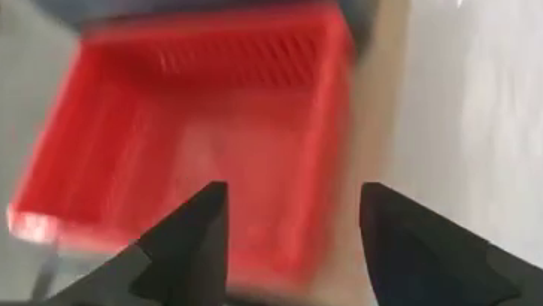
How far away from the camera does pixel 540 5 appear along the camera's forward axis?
1.283ft

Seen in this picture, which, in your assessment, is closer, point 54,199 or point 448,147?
point 54,199

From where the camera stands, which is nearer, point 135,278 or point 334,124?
point 135,278

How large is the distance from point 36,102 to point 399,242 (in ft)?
7.203

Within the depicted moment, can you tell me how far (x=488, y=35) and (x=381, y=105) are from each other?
20.5 cm

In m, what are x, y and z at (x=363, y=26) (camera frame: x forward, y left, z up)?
(0.256, -0.049, 0.068)

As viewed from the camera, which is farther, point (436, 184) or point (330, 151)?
point (436, 184)

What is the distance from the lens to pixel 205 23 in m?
0.245

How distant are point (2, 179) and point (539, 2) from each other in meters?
1.991

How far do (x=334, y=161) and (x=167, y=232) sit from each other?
0.555ft

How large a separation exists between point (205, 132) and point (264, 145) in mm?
43

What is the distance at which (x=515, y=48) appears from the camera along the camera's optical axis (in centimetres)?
38.6

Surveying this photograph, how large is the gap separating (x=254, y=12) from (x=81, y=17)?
0.099 meters

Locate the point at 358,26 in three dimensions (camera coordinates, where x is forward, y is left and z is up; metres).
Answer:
(0.252, -0.046, 0.067)

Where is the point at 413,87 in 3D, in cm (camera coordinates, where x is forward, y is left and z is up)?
(41.1, -12.0, 5.6)

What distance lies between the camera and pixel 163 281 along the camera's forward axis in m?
0.064

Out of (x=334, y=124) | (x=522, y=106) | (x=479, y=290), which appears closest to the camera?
(x=479, y=290)

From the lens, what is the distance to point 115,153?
29.3cm

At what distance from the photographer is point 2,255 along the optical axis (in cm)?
171.9

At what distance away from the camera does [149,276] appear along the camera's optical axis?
0.064 m

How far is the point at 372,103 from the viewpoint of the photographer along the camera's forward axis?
253 mm

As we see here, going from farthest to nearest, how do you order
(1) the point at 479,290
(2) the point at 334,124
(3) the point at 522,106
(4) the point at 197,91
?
1. (3) the point at 522,106
2. (4) the point at 197,91
3. (2) the point at 334,124
4. (1) the point at 479,290

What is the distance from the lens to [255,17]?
23.5 cm
